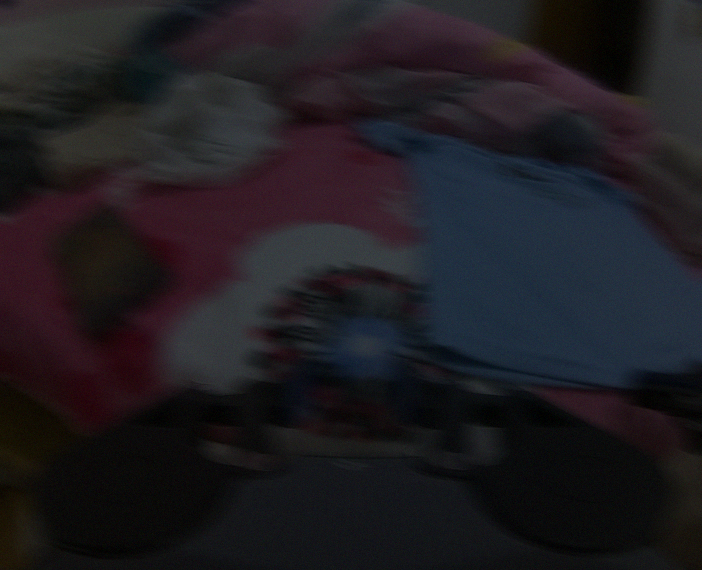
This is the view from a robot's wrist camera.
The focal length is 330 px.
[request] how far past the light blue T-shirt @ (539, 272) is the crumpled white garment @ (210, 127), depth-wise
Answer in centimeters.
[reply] Around 11.0 centimetres.
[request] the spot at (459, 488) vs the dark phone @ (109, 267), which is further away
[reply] The dark phone @ (109, 267).
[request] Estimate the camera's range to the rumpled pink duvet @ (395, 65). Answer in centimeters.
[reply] Around 50.7 centimetres.
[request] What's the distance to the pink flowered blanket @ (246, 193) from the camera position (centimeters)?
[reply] Around 30.4 centimetres.
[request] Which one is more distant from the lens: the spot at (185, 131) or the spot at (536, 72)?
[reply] The spot at (536, 72).
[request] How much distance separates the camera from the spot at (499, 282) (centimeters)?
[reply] Around 23.3 centimetres.
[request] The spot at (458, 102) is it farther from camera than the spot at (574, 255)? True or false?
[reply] True.
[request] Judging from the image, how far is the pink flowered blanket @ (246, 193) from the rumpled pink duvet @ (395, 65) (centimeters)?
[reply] Around 42.2 centimetres.
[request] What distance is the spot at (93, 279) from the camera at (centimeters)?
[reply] Around 19.3 centimetres.
